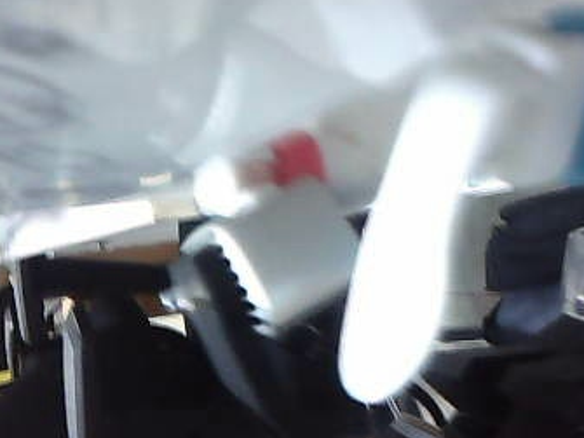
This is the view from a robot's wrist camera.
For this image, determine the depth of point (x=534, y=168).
about 10.9 centimeters
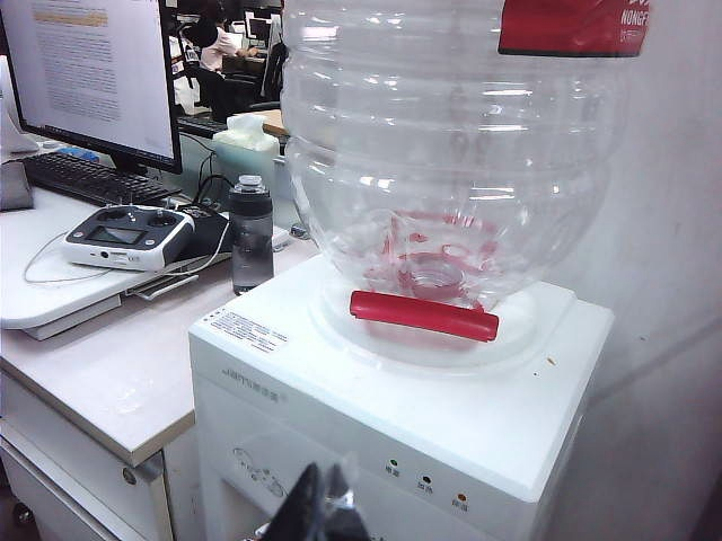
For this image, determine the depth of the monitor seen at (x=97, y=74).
about 102.4 centimeters
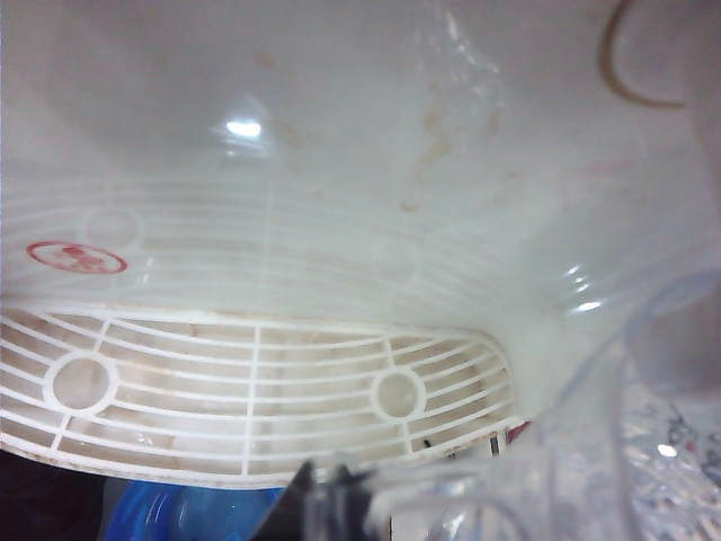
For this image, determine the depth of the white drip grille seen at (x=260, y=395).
about 20.3 centimeters
